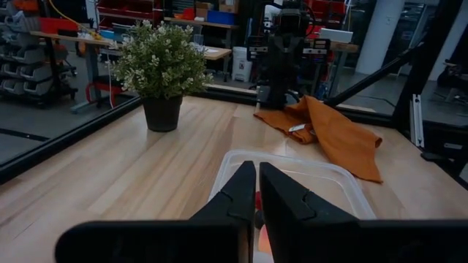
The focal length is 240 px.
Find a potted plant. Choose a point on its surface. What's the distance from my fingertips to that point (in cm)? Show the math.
Where the fingertips would meet: pixel (257, 175), depth ≈ 11.0 cm
Potted plant: pixel (158, 69), depth ≈ 41.4 cm
Ahead = object depth - fingertip depth = 41.4 - 11.0 = 30.4 cm
Right of the fingertips ≈ -14.6 cm
Down from the fingertips ≈ -13.3 cm
Total distance = sqrt(ahead^2 + right^2 + down^2) = sqrt(30.4^2 + (-14.6)^2 + (-13.3)^2) = 36.3 cm
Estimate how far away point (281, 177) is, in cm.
8.6
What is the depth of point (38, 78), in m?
2.569
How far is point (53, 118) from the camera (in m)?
2.435
